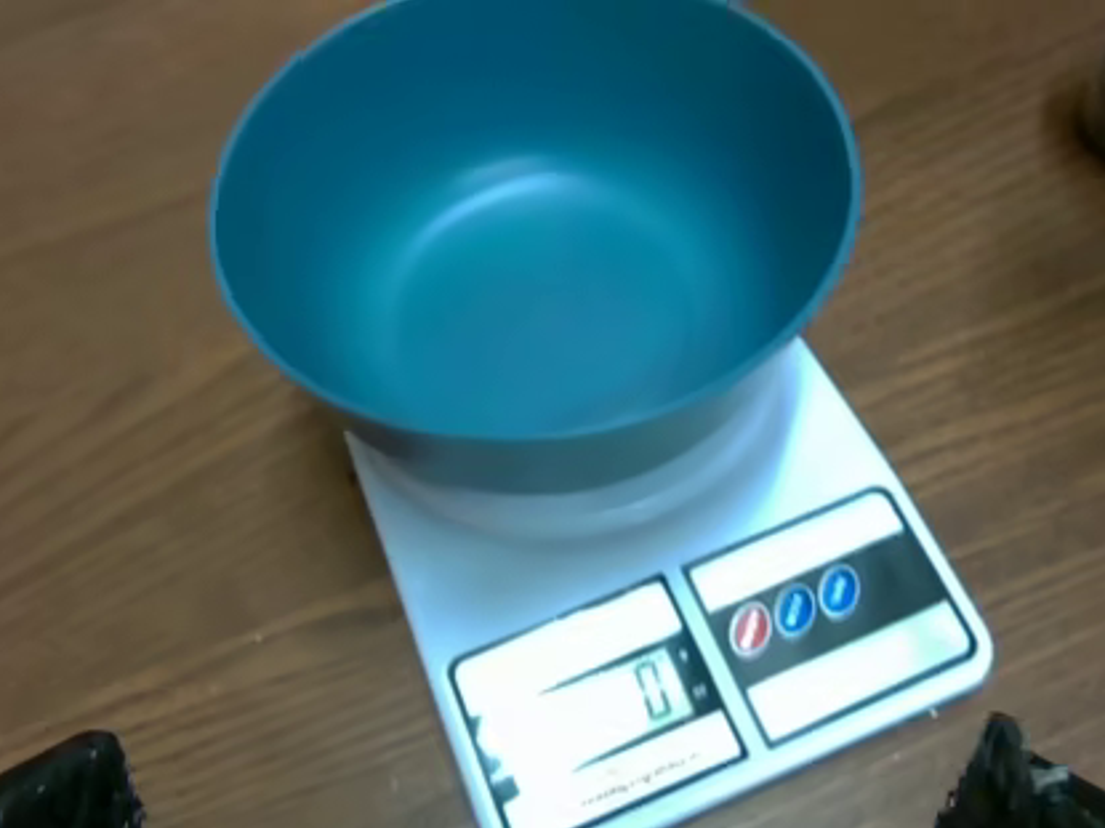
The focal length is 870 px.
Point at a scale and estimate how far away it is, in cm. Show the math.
Pixel: (696, 621)
Endpoints: (425, 667), (907, 496)
Span in the image = √((907 - 425)² + (667 - 496)²) = 511 px
Actual span ≈ 15.0 cm
Distance = focal length × actual span / span in the image = 870 × 15.0 / 511 = 25.5 cm
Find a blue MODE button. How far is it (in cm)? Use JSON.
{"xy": [837, 592], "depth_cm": 24.9}
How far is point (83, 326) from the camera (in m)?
0.341
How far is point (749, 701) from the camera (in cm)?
23.7
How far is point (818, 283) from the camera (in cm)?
20.4
